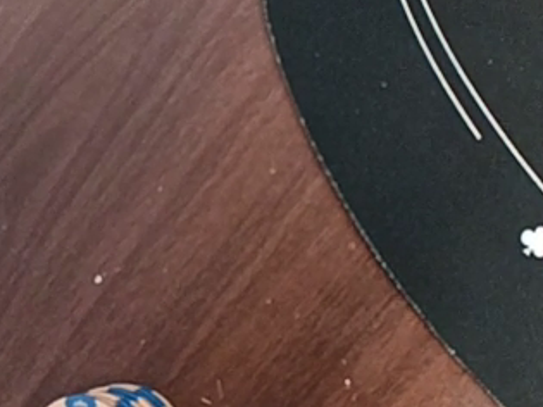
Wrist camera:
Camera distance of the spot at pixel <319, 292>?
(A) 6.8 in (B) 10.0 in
(A) 6.8 in

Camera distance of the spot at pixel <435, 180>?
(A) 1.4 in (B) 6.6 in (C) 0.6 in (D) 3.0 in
(B) 6.6 in

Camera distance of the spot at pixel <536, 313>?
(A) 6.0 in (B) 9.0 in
(A) 6.0 in

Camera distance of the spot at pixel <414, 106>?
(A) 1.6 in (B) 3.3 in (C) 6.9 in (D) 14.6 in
(C) 6.9 in

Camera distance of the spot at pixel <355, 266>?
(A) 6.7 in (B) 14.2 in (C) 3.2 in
(A) 6.7 in

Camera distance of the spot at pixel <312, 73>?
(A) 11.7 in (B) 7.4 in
(B) 7.4 in

